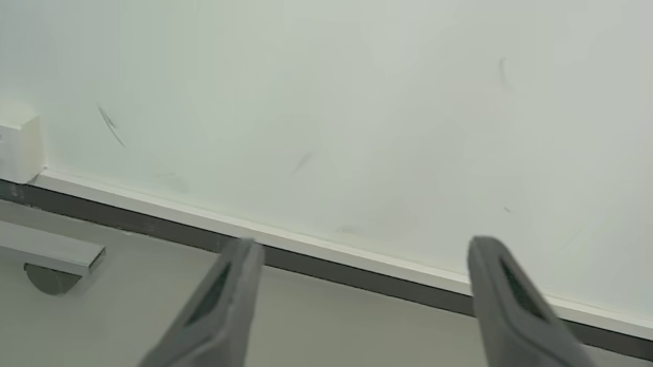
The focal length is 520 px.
What's the as-the-crow-flies distance from the surface at 44,19 to the surface at 19,323?
378 millimeters
Need depth of the surface at 44,19 from the camera.
656 millimeters
Which one's further back, the surface at 571,170 or the surface at 233,209?
the surface at 233,209
Depth reading at the surface at 19,323?
634 millimeters
Estimate how far from the lens the surface at 261,91 is.
655 millimeters
Out of the surface at 244,12 and the surface at 536,351, which one is the farther away?
the surface at 244,12
What's the straight distance from the surface at 536,351 over to the surface at 571,170?
623 millimeters
